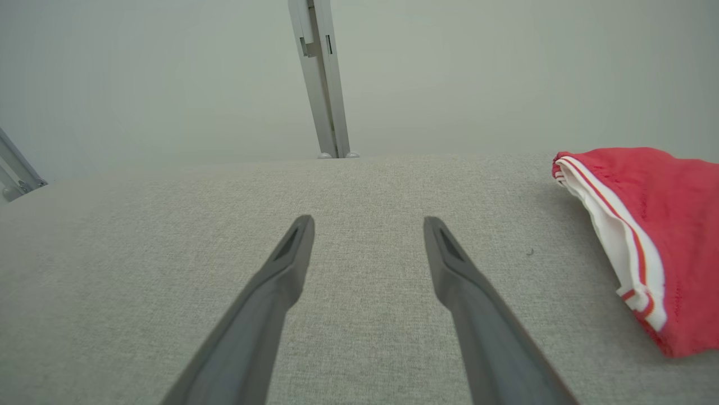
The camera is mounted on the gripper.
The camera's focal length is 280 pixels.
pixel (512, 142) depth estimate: 640 millimeters
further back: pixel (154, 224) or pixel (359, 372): pixel (154, 224)
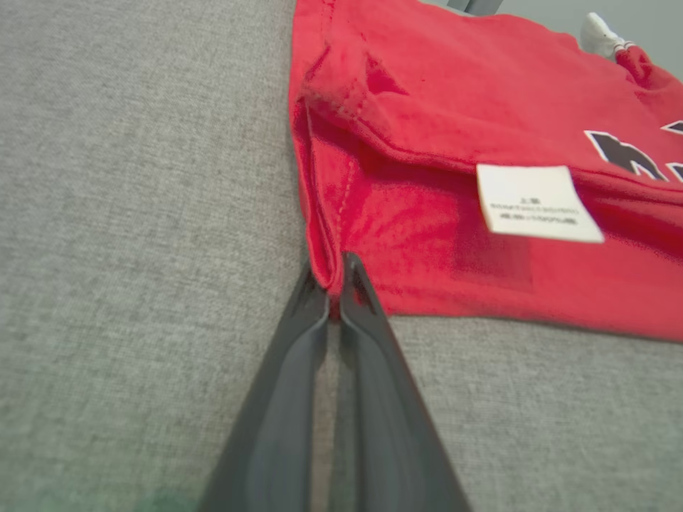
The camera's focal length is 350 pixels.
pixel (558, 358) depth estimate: 105 millimeters
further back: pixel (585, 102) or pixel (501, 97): pixel (585, 102)
